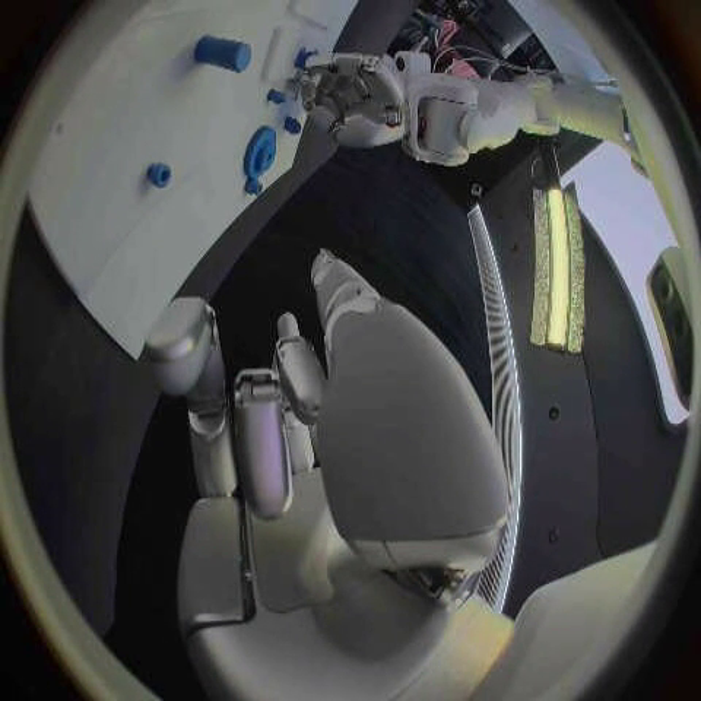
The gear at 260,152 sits 0.6 feet from the camera.
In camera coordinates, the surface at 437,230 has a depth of 5.3 feet.
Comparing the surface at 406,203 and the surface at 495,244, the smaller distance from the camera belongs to the surface at 406,203.
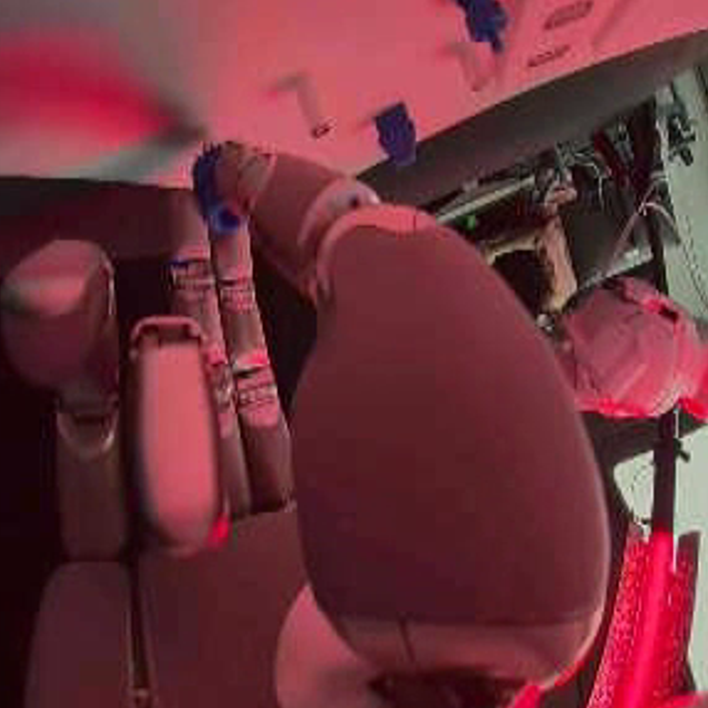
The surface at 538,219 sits 4.7 feet from the camera.
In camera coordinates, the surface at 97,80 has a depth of 0.2 feet.
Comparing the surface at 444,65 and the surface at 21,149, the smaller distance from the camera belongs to the surface at 21,149.
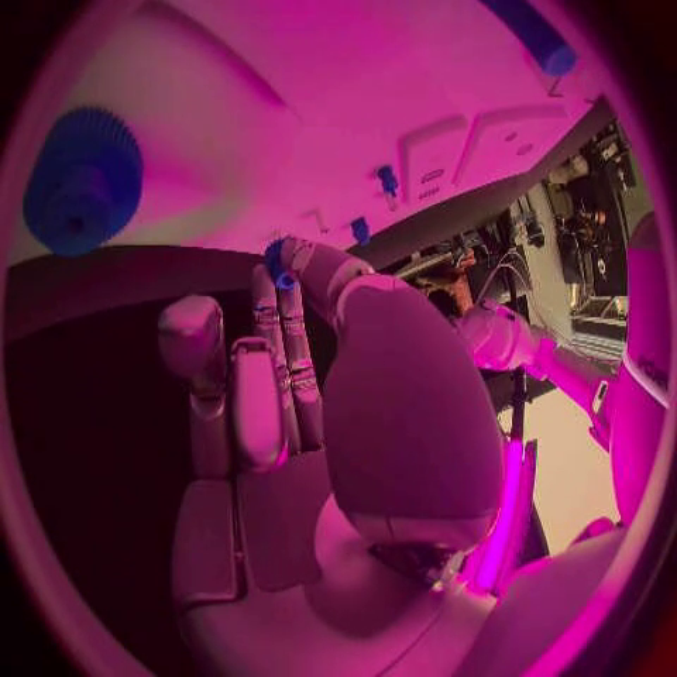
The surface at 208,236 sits 0.4 feet from the camera.
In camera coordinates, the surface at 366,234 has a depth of 0.8 feet.
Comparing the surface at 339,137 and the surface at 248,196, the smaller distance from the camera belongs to the surface at 339,137.
